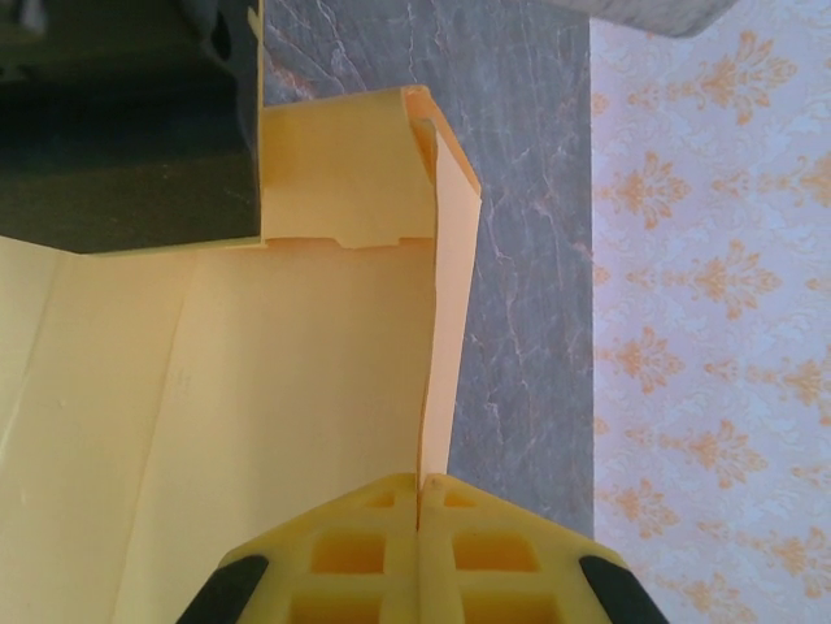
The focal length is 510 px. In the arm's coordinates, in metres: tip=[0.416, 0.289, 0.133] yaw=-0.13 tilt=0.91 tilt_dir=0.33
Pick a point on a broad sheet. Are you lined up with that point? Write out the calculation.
Broad sheet: at (300, 377)
Spot straight below the gripper: (193, 405)
Offset right in the picture ≈ 0.022 m
Offset up in the picture ≈ 0.009 m
Picture right, in the arm's axes = (cos(yaw), sin(yaw)) = (cos(-0.13), sin(-0.13)) = (0.992, -0.130)
Picture up, in the arm's axes = (-sin(yaw), cos(yaw)) = (0.130, 0.992)
Move = offset right · picture right + offset up · picture up = 0.022 · (0.992, -0.130) + 0.009 · (0.130, 0.992) = (0.023, 0.006) m
Goal = tip + move = (0.416, 0.289) + (0.023, 0.006) = (0.439, 0.295) m
Length of the move = √(0.023² + 0.006²) = 0.024 m
Lined up (within 0.02 m)? 0.024 ≥ 0.02, so no
